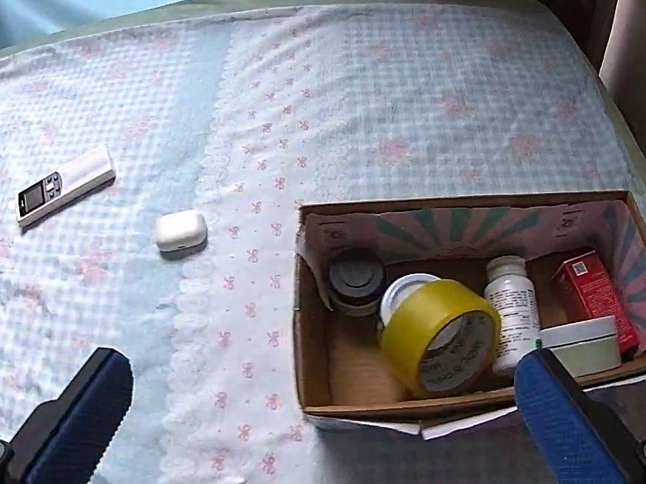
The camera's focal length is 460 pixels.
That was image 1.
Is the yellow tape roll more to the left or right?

Right

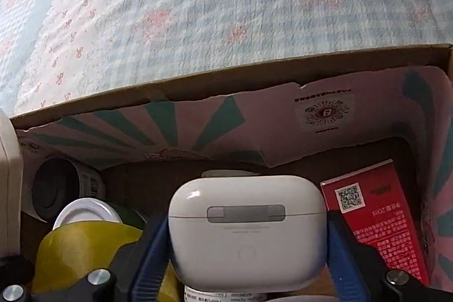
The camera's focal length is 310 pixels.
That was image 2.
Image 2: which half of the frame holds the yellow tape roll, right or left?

Left

